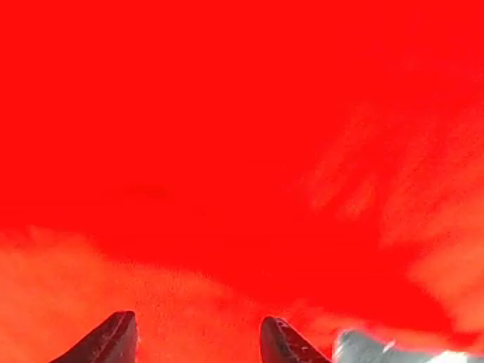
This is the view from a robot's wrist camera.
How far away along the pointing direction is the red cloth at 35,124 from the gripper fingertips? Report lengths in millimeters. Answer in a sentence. The along-axis distance from the fingertips to the red cloth at 35,124 works out to 43 mm.
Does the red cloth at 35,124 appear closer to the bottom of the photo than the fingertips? No.
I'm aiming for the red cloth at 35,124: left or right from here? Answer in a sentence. In the photo, the red cloth at 35,124 is found to the left of the gripper.
